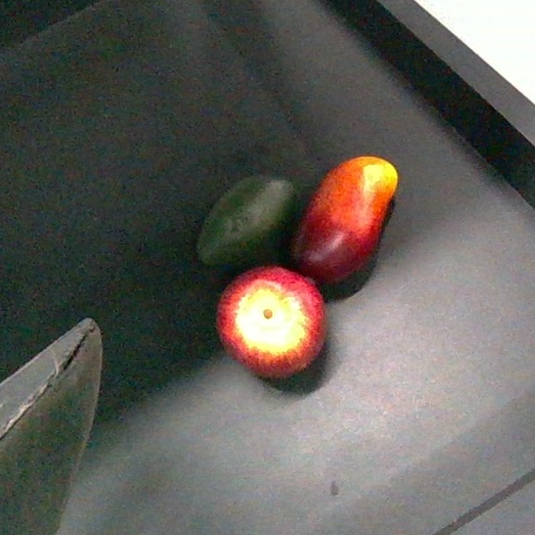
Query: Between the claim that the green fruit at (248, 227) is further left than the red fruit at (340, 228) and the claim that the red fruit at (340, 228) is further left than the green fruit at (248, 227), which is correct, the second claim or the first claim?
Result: The first claim.
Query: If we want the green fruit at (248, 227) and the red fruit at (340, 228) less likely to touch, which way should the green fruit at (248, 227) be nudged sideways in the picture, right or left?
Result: Left.
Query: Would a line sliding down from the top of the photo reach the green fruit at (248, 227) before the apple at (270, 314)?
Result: Yes.
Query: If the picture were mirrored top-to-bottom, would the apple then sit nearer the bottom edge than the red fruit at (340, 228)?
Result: No.
